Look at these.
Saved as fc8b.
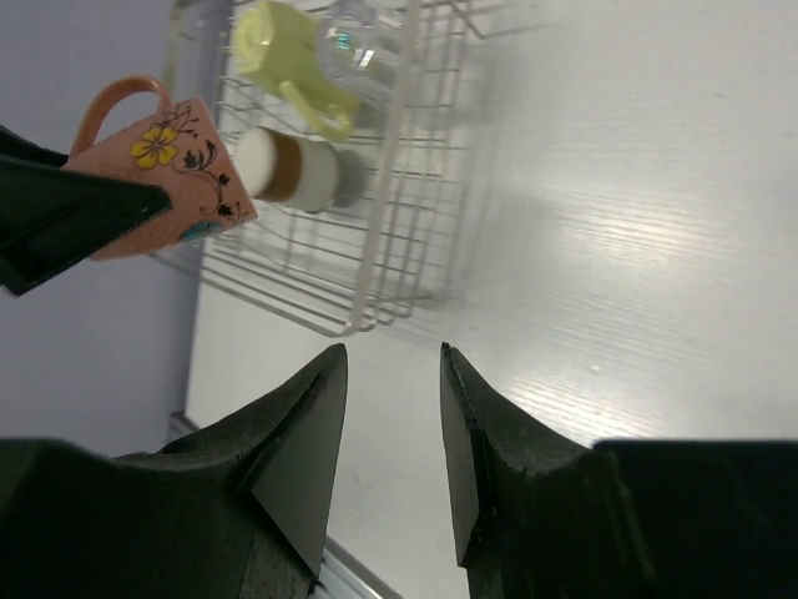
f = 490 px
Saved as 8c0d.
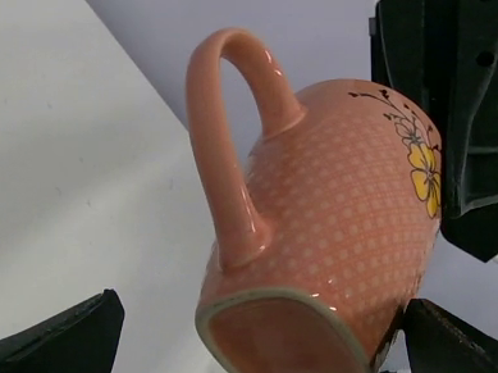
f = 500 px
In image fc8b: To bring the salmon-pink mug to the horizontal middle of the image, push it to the right.
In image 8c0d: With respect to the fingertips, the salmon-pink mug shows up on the right side of the frame.
